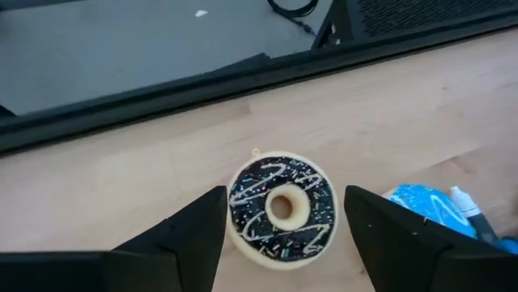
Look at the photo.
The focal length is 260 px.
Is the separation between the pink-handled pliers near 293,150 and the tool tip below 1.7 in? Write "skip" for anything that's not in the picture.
skip
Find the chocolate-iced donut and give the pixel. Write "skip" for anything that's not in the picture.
282,208
